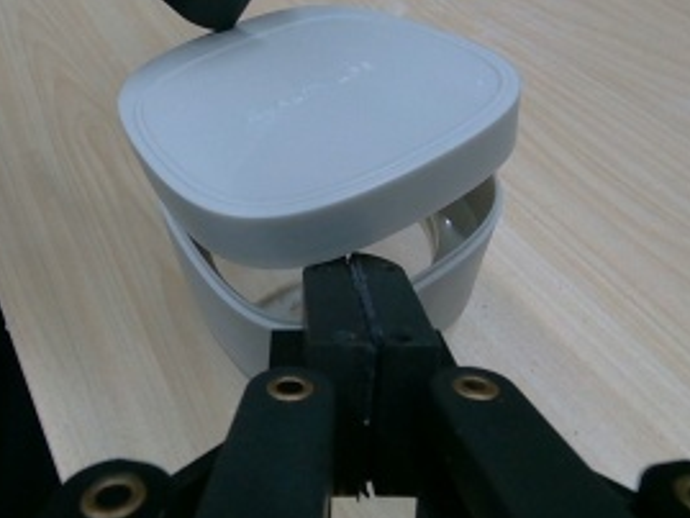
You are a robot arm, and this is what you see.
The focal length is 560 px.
Report the depth value at pixel [88, 444]. Tell me briefly.

Maybe 0.195 metres.

Relative to the camera, is pixel [668, 14] nearer than pixel [134, 314]? Write 1 for yes and 0 for no.

0

I want to know how far pixel [632, 321] is from the camera. Tell me briefly.

Pixel [632, 321] sits about 0.231 metres away.

Can you tell how far pixel [55, 67] is from the camera? Tell me briefly.

About 0.317 metres from the camera.

Need the farther of pixel [26, 37] and pixel [375, 380] from the camera. Tell me briefly.

Pixel [26, 37] is the farther one.

